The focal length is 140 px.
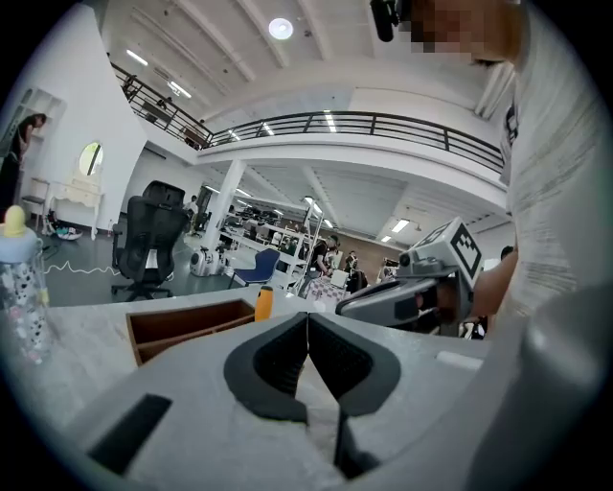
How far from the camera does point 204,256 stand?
2.043 meters

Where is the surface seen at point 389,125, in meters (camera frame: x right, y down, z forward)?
(1.522, -2.171, 2.037)

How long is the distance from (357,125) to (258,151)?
2.071 metres

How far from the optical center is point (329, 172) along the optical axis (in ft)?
9.906

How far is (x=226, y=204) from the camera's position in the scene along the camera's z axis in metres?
2.849

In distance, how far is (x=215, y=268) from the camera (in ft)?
7.463

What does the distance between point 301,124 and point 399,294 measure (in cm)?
378.2

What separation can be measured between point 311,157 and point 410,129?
193.7 cm

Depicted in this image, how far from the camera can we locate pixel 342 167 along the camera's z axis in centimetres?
214.7

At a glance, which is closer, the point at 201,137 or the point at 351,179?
the point at 351,179

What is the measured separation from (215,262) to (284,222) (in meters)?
3.050

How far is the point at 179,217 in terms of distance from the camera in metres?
0.956

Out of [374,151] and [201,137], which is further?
[201,137]

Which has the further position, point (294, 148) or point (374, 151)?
point (294, 148)

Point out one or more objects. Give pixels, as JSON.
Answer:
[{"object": "container", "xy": [187, 326]}]

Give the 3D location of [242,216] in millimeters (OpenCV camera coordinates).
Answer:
(-1219, -486, 2577)

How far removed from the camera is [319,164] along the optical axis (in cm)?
228.2

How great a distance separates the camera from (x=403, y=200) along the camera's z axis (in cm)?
261.7
